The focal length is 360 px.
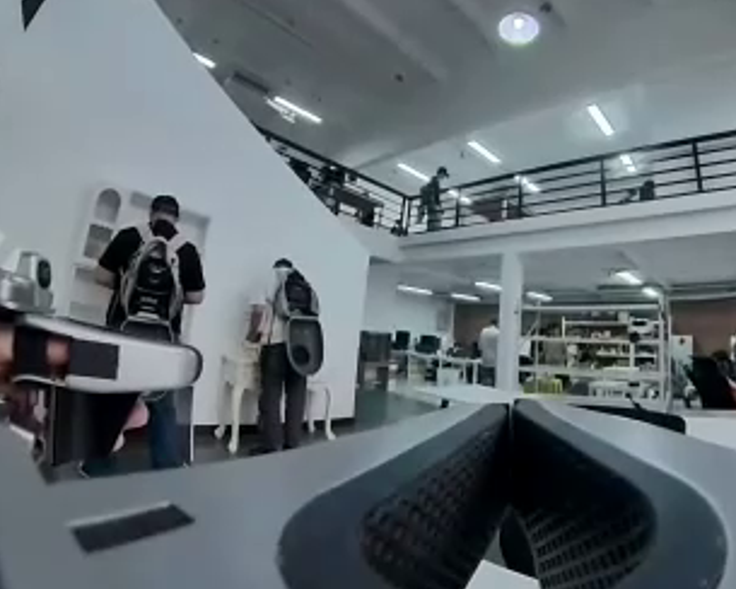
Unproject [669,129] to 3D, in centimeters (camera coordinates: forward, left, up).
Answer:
(297.6, -346.6, 192.6)

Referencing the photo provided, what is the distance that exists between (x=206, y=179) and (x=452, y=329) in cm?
484.1

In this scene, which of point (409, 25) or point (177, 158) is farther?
point (409, 25)

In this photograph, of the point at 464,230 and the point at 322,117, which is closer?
the point at 464,230

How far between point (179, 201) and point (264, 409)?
1.832m

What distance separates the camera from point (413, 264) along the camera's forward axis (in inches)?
248.99

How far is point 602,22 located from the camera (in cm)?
317.4

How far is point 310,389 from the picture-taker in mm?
3720

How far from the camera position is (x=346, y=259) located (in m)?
4.369

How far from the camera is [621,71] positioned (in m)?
3.190

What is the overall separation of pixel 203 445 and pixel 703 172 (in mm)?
5590

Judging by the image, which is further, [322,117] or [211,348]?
[322,117]

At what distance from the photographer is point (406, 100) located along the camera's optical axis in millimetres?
5893

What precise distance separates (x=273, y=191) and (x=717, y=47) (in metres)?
5.348

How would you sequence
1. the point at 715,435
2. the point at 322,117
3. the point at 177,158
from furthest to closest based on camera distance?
the point at 322,117, the point at 177,158, the point at 715,435

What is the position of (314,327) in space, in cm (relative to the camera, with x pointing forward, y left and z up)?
(330.6, 45.2, -27.7)

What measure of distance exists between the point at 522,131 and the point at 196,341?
15.802ft

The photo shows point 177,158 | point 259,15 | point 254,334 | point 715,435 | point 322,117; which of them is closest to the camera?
point 715,435

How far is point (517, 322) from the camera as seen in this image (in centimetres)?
463.8

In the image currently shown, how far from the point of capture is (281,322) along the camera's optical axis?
10.758ft

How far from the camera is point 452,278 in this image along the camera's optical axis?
21.234ft

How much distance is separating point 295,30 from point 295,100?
1.547 metres

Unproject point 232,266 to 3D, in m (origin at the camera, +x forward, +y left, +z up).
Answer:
(3.484, 1.231, 0.225)
